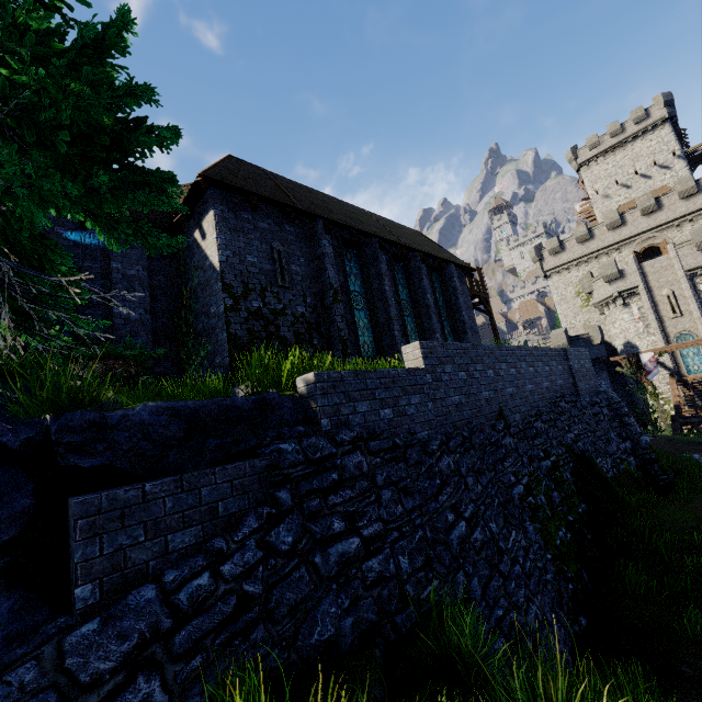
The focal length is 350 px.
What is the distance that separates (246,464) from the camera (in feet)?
14.6

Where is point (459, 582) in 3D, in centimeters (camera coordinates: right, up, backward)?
(179, -385, -582)

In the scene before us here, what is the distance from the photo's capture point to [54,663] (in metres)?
2.85

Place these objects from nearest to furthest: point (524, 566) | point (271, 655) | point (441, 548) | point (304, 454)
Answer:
point (271, 655) → point (304, 454) → point (441, 548) → point (524, 566)

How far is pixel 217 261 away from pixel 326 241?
4.18 m

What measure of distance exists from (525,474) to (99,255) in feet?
45.2

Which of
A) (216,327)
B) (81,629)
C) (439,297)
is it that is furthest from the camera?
(439,297)

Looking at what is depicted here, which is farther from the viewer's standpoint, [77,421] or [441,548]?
[441,548]

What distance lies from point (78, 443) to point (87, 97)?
12.9 feet

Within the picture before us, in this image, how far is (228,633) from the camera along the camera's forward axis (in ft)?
11.3

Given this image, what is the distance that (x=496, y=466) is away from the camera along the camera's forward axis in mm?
8141

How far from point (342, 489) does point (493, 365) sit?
6.48 m

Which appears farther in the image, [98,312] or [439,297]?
[439,297]

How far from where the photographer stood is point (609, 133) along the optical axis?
154 feet

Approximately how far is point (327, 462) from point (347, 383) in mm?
1401

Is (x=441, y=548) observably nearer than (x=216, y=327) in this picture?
Yes

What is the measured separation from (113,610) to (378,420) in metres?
4.20

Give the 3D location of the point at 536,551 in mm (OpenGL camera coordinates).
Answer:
(4012, -4320, -7574)

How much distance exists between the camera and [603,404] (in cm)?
1527

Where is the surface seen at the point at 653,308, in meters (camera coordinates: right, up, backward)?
(28.57, 3.99, -33.19)

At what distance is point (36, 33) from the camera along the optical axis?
4.50 metres

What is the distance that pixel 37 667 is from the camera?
282 cm

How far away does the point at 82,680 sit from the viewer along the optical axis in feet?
9.26
